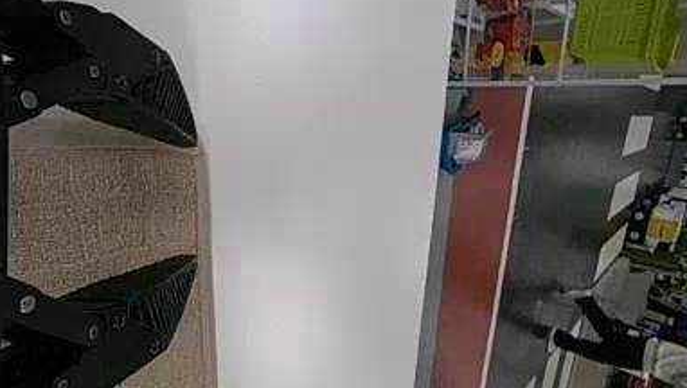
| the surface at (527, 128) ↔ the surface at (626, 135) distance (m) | 3.65 |
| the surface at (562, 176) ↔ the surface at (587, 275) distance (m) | 2.51 |
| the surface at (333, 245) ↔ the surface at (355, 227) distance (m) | 0.03 |
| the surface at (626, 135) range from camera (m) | 5.36 |
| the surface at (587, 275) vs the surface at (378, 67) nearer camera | surface at (378, 67) |
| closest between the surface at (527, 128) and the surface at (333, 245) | surface at (333, 245) |
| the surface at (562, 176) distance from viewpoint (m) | 3.57 |
